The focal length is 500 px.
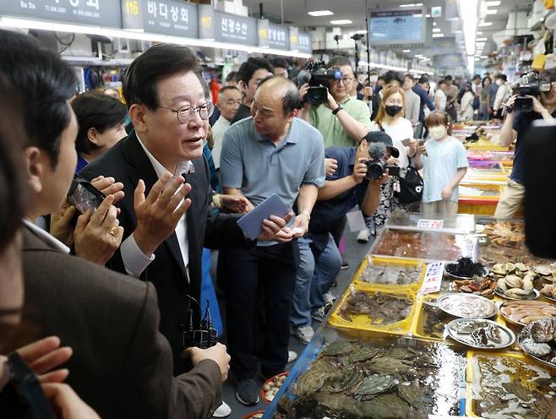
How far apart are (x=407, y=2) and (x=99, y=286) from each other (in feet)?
46.2

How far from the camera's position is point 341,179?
131 inches

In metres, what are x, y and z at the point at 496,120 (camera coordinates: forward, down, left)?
(11.51, -2.05, -5.02)

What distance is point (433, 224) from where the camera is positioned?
12.4ft

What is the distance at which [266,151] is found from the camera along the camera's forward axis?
9.46 ft

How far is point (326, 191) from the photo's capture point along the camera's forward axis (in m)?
3.31

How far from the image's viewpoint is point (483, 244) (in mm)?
3422

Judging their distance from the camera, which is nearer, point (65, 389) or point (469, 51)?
point (65, 389)

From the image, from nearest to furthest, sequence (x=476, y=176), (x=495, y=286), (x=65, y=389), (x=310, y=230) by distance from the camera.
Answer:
(x=65, y=389) → (x=495, y=286) → (x=310, y=230) → (x=476, y=176)

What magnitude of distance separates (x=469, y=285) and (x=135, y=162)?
1938 mm

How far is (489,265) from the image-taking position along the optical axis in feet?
10.0

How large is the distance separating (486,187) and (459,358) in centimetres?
353

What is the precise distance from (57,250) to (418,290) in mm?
2344

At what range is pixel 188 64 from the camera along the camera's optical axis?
5.63ft

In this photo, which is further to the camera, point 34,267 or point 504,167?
point 504,167

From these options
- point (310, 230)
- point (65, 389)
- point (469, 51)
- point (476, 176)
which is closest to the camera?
point (65, 389)

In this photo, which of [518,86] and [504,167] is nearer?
[518,86]

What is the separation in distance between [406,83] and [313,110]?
5778mm

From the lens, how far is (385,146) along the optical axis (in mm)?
3131

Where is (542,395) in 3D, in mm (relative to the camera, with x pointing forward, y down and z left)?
(1919, 714, -1011)

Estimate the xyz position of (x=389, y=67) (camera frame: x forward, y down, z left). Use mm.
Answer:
(20391, -5795, -4557)

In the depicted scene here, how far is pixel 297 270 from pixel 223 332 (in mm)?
949

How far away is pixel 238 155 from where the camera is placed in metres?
2.90
